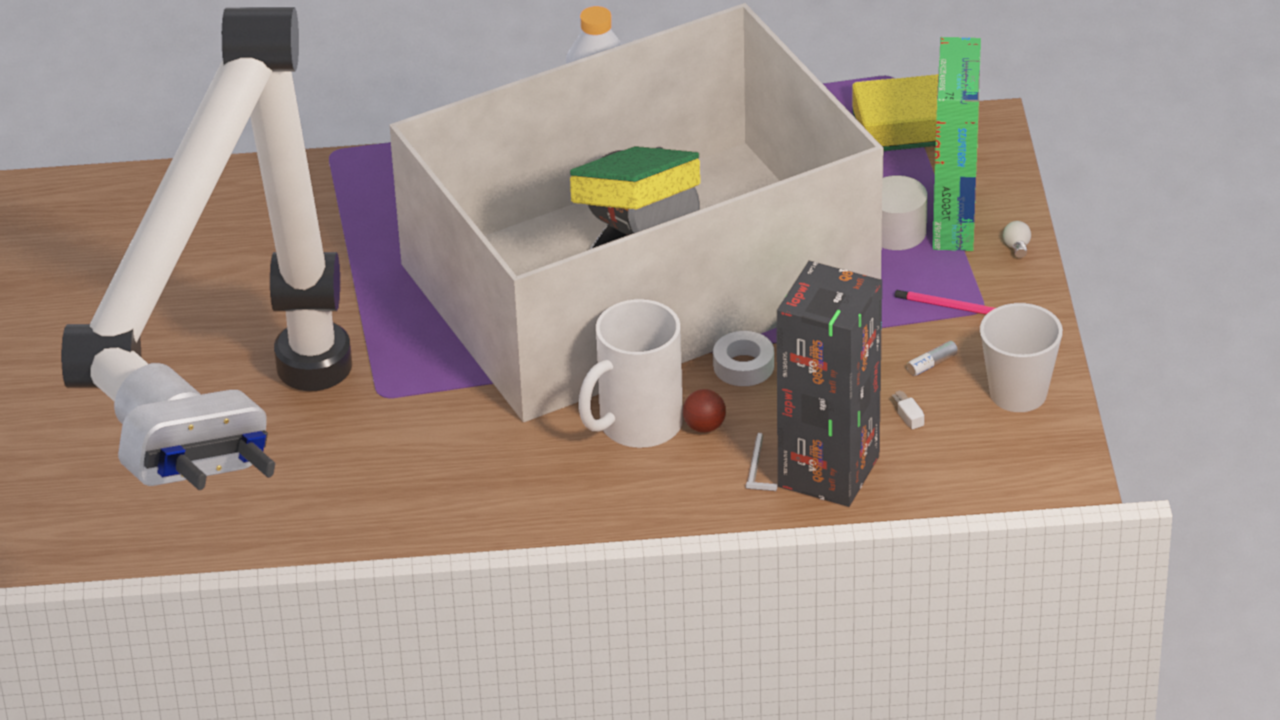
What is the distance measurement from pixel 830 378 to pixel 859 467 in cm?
12.3

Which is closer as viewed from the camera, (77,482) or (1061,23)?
(77,482)

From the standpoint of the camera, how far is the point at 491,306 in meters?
3.623

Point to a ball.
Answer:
[704,410]

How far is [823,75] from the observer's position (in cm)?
507.4

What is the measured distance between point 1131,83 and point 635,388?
1.638m

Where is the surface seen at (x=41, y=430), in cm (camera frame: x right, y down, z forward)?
(-55.1, 6.5, 366.5)

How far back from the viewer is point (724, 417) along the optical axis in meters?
3.624

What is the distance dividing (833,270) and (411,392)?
0.448 m

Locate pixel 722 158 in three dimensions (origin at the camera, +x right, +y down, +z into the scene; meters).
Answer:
(0.081, -0.199, 3.931)

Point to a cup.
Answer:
(1020,354)

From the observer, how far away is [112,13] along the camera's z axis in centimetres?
521.7

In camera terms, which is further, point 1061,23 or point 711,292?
point 1061,23

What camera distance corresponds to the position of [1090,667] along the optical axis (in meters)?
3.473

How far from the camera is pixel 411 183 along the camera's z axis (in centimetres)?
371.4

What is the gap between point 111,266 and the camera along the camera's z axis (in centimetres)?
383.9

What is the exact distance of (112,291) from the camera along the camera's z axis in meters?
3.335

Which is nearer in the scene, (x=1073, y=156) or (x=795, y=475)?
(x=795, y=475)

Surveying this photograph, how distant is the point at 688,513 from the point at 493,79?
162.4cm
